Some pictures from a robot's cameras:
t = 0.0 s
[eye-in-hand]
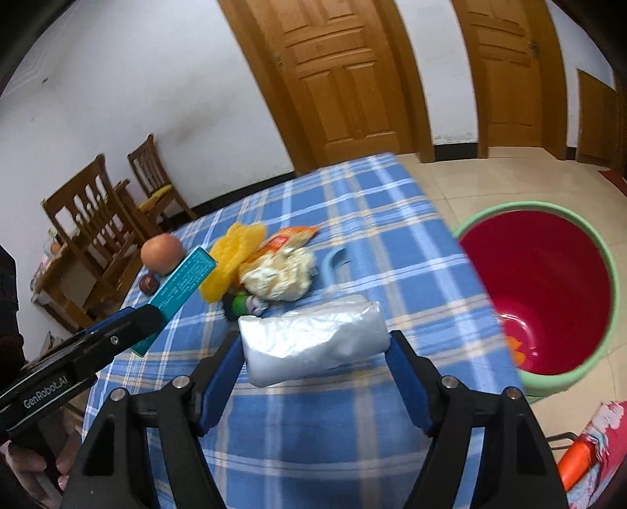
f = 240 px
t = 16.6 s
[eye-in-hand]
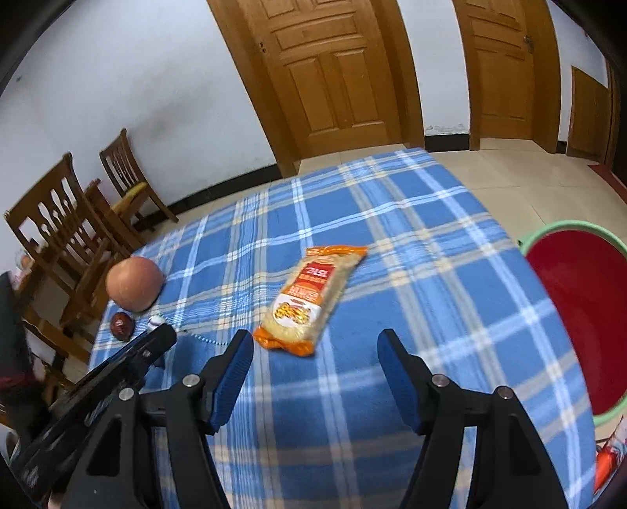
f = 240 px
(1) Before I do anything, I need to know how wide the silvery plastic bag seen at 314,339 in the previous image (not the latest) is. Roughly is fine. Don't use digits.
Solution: three centimetres
